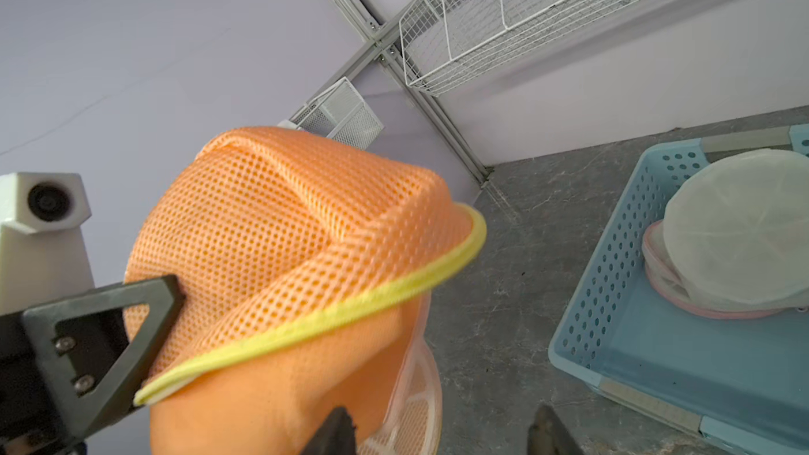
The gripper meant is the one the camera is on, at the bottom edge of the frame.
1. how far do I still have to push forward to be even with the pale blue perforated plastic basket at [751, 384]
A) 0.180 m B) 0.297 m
A)
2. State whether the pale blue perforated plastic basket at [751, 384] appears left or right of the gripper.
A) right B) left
A)
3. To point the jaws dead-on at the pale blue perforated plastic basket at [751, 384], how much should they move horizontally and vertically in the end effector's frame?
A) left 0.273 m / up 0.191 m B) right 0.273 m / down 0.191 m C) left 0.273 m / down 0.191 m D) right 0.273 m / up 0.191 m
B)
